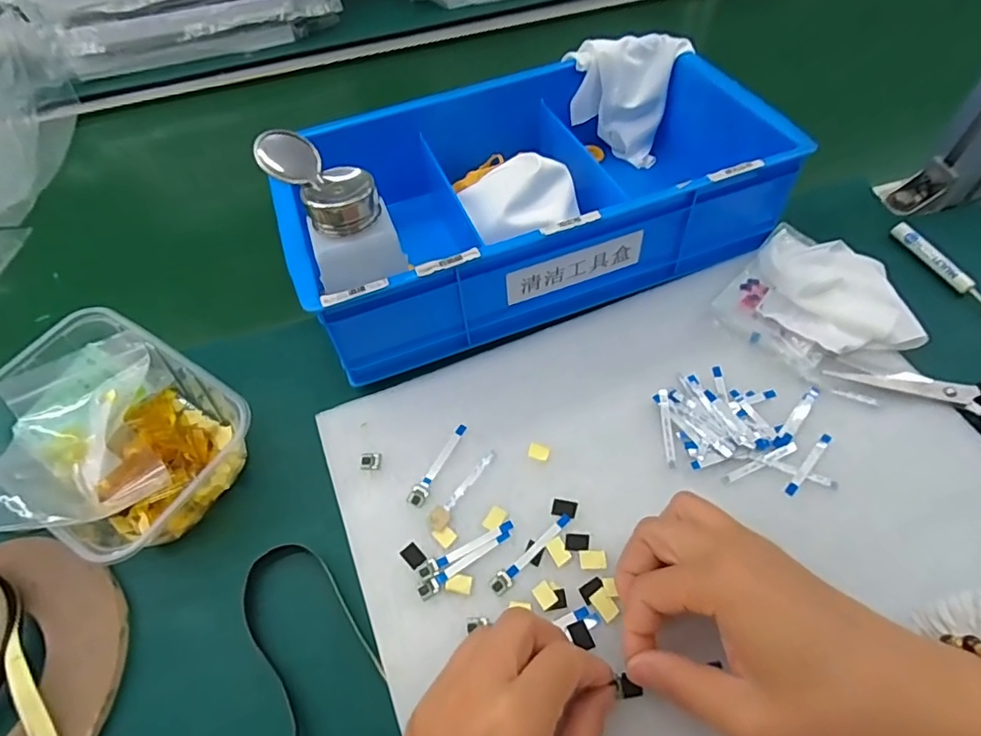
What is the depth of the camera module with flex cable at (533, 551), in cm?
31.3
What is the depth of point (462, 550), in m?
0.314
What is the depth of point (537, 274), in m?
0.371
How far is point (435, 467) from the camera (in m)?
0.342
